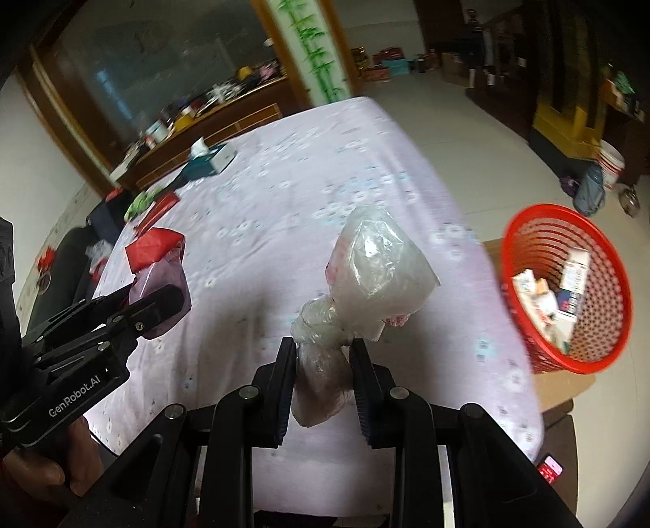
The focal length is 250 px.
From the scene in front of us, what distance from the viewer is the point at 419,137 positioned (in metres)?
1.70

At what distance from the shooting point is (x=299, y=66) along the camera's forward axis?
880 mm

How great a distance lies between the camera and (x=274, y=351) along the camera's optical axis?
10.23 inches

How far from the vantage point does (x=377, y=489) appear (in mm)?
150

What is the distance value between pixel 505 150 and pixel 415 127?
32.51 inches

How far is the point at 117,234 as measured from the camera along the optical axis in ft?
3.65

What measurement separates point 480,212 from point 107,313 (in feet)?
4.98

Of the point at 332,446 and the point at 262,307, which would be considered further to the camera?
the point at 262,307

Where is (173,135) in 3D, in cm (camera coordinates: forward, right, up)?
(93.8, -73.9, 72.6)

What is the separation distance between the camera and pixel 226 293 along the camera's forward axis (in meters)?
0.33

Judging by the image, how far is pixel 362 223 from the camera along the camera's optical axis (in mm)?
114

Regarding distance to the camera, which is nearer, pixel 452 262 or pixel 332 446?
pixel 332 446

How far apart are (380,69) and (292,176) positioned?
396.9 cm

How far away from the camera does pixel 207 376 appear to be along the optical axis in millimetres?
267

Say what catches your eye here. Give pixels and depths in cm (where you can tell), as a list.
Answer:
- lilac flowered tablecloth (284, 195): 41.2 cm
- red mesh plastic waste basket (569, 284)
- clear crinkly plastic bag (366, 284)

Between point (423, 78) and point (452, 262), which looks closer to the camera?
point (452, 262)

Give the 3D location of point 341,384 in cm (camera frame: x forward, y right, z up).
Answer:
(10.4, 0.9, -4.6)

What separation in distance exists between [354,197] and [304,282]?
154mm
